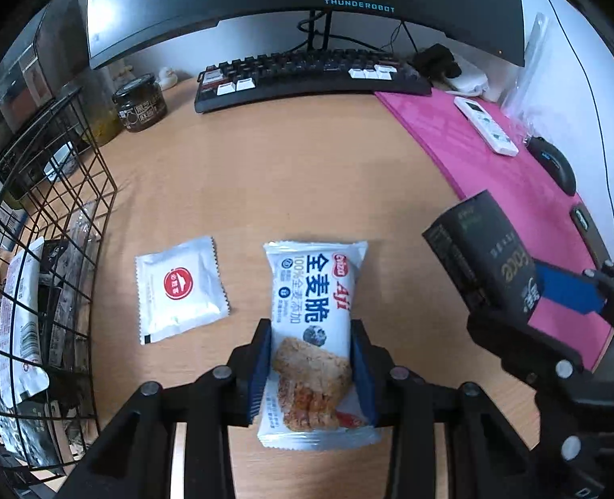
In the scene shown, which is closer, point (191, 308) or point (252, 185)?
point (191, 308)

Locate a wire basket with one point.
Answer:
[50, 245]

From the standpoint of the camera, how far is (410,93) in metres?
0.267

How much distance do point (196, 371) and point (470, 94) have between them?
0.490 metres

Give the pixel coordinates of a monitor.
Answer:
(311, 13)

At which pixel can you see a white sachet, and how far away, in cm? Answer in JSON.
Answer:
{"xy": [178, 288], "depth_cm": 13.9}

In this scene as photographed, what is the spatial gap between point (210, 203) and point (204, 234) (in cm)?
2.8

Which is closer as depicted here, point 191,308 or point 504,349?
point 504,349

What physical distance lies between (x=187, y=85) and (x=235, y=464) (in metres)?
0.477

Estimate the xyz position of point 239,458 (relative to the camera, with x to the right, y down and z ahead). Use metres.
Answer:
(-0.038, 0.114, 0.095)

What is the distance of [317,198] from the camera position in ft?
0.586

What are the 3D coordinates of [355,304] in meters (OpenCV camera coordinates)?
(0.028, 0.032, 0.140)

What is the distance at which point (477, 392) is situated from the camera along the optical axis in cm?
5.8

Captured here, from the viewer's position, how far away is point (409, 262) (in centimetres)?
15.4

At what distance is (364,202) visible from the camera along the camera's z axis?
17.7cm

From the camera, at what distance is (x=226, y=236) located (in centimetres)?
16.3

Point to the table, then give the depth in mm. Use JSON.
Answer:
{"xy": [291, 169], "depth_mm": 193}

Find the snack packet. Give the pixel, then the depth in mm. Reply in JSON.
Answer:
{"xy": [313, 330], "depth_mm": 105}

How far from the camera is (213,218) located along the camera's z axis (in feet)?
0.557

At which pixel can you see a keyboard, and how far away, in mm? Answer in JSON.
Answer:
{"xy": [311, 77], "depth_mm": 246}

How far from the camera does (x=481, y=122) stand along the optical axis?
0.732ft

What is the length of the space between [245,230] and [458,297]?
0.153m

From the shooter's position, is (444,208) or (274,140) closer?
(444,208)
